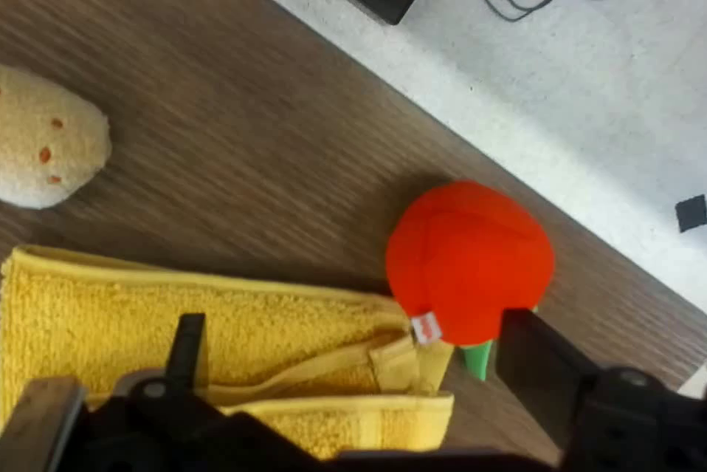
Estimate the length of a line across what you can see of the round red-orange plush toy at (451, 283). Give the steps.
Real span ≈ 5.7 cm
Endpoints: (414, 336), (513, 200)
Span in pixels = sqrt((513 - 414)^2 + (336 - 200)^2) = 168 px
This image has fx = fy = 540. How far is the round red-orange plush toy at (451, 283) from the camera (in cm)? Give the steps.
Depth = focal length * real span / span in pixels = 540 * 5.7 / 168 = 18.3 cm
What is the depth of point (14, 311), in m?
0.198
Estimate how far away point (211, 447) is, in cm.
9.0
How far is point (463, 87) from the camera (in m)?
0.881
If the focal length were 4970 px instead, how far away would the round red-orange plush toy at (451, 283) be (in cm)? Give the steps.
Depth = focal length * real span / span in pixels = 4970 * 5.7 / 168 = 168.6 cm
